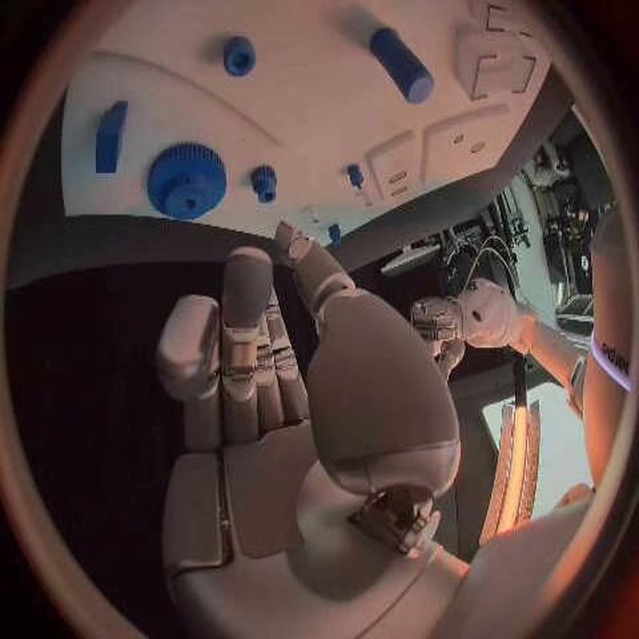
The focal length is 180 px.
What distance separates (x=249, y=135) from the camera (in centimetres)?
9.3

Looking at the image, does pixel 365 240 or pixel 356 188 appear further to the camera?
pixel 365 240

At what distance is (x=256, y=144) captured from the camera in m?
0.103

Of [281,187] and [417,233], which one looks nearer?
[281,187]

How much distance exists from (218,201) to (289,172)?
67mm

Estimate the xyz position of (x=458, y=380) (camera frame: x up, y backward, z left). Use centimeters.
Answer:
(-75.7, -214.4, -218.3)

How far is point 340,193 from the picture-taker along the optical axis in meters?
0.201

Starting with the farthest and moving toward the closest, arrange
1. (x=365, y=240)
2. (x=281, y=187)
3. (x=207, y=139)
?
(x=365, y=240), (x=281, y=187), (x=207, y=139)

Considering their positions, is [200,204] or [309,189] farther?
[309,189]

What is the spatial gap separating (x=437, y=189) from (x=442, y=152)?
0.117m

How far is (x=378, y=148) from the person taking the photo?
0.139 m

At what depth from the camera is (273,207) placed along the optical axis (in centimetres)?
18.4

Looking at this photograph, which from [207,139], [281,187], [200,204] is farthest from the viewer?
[281,187]

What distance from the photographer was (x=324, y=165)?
149mm

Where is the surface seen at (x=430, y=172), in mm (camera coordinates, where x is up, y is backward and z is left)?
(158, -181, -156)

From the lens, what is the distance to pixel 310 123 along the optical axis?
0.099 metres

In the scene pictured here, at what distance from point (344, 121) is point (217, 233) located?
0.584ft

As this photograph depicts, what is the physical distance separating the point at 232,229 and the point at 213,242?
0.033 metres

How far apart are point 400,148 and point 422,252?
4.979 feet

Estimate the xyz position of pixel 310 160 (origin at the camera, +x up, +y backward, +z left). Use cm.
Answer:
(11.4, -13.8, 0.4)

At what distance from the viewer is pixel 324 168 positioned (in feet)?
0.498

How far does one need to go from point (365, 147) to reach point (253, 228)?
0.149m

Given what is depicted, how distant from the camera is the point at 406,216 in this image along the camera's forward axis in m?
0.331
